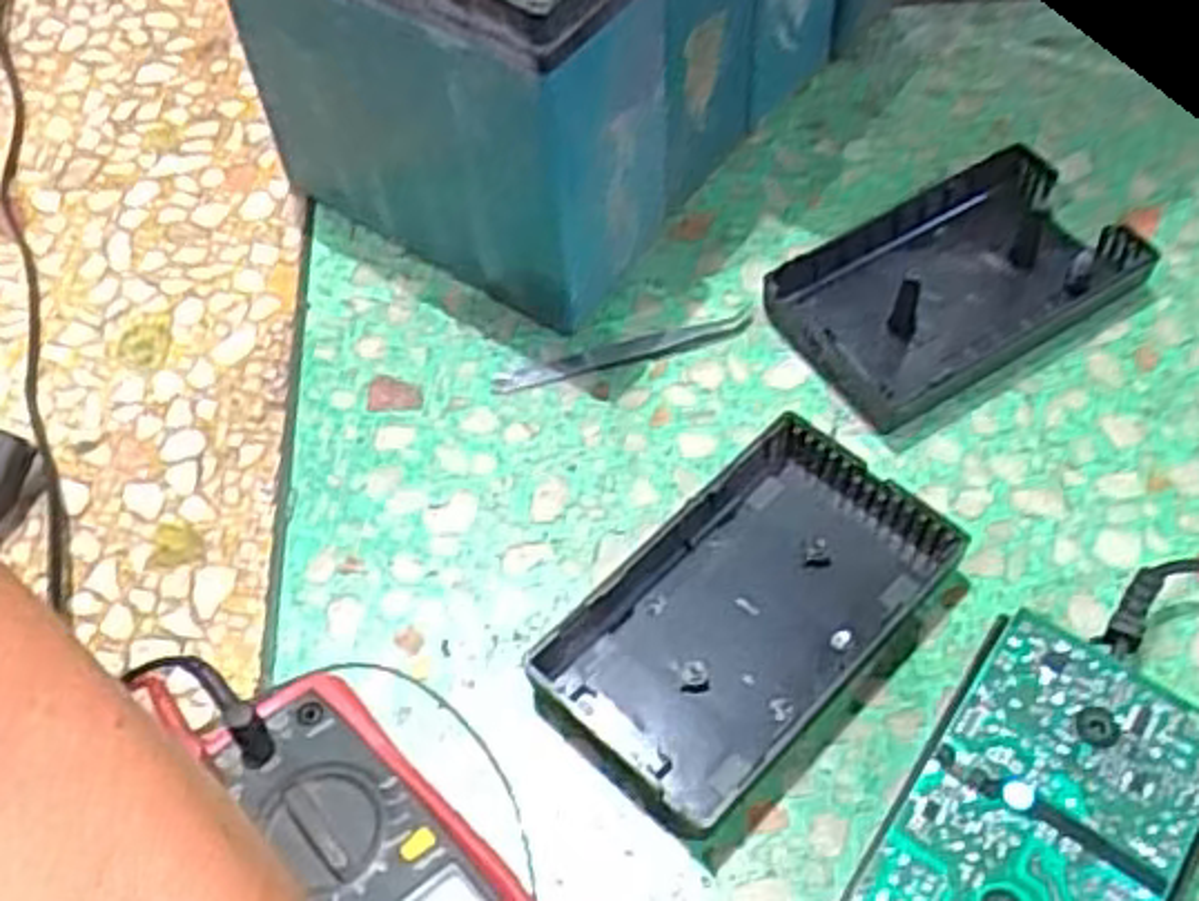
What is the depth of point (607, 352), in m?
0.55
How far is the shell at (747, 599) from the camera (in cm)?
46.9
